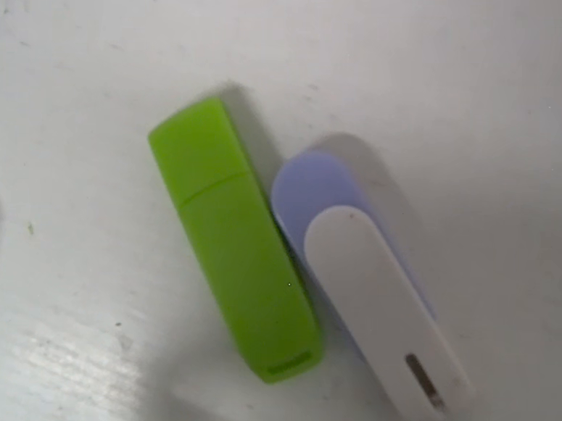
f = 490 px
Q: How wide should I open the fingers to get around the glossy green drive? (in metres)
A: Best guess: 0.018 m.
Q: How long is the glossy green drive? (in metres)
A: Roughly 0.057 m at its longest.
